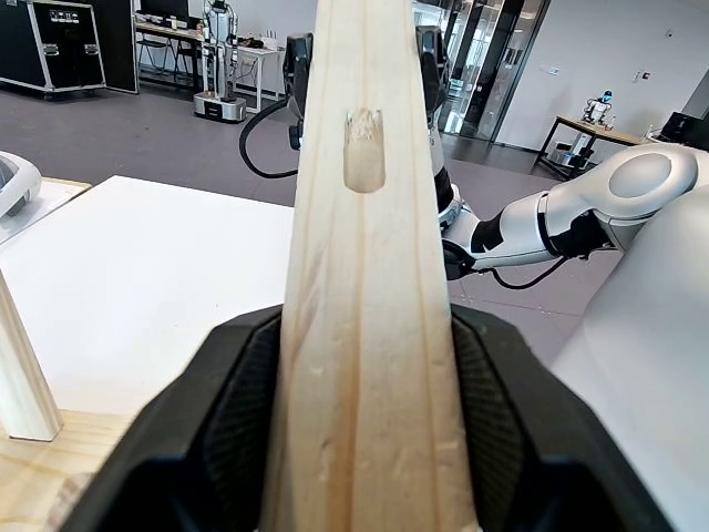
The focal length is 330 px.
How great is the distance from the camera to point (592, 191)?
0.293m

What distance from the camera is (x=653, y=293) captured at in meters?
0.231

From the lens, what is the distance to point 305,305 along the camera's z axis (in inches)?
3.15

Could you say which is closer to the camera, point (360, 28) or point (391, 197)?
point (391, 197)

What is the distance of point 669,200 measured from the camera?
25.0 cm

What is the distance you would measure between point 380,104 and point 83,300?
0.503 m

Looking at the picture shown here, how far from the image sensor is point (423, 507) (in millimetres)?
65

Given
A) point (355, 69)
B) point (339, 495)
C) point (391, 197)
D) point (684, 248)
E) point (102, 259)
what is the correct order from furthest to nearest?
point (102, 259) → point (684, 248) → point (355, 69) → point (391, 197) → point (339, 495)

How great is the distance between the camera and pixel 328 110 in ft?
0.345

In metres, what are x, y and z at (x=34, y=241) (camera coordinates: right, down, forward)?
(-0.501, -0.076, 0.512)

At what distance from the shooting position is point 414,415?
71 millimetres

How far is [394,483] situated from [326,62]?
12.8 centimetres

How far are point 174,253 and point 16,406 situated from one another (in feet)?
1.089

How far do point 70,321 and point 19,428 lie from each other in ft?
0.567

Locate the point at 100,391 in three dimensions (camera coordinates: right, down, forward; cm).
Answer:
(-27.3, 10.5, 35.0)

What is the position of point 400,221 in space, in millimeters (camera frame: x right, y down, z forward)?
(10, -19, 89)

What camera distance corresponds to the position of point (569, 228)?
1.022ft

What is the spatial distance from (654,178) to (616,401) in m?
0.171

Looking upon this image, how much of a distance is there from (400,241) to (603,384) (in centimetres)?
25.3

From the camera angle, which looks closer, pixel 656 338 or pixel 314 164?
pixel 314 164

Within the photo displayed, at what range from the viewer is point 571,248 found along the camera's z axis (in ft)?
1.050

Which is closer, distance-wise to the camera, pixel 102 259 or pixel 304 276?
pixel 304 276

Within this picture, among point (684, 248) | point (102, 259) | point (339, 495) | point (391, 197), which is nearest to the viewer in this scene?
point (339, 495)
